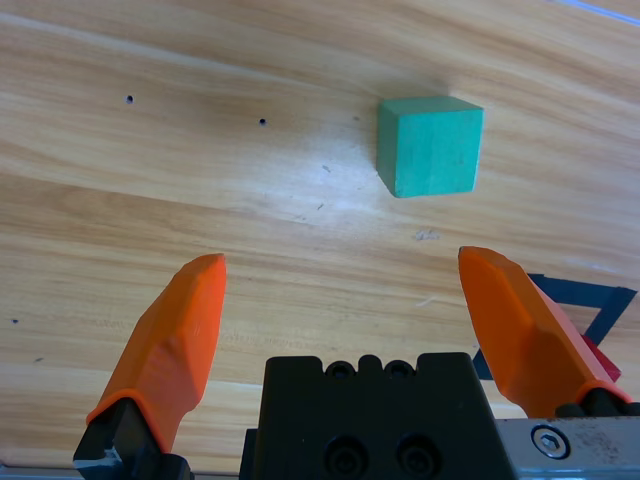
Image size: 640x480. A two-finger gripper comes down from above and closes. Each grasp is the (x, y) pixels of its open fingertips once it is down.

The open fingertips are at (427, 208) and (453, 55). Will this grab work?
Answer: Yes

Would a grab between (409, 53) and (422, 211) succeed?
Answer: Yes

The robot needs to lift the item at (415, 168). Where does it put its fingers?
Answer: [[345, 127], [485, 156]]

